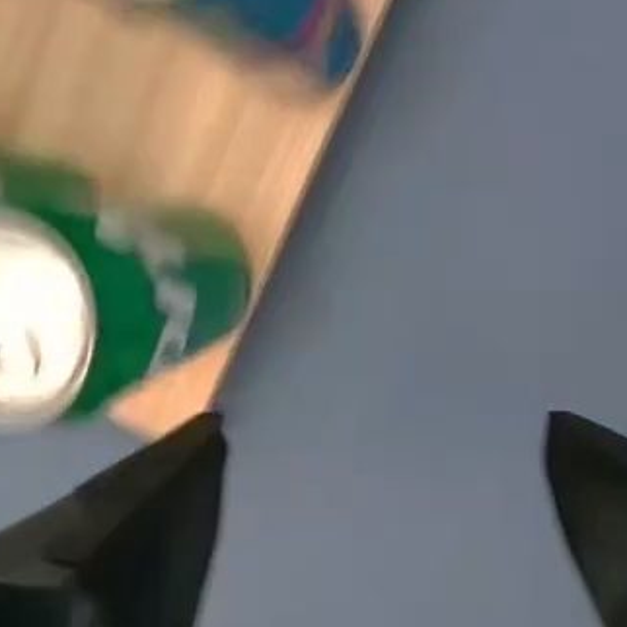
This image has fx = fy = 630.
The blue-topped can located at (289, 18) is located 113 mm from the end effector's fingertips.
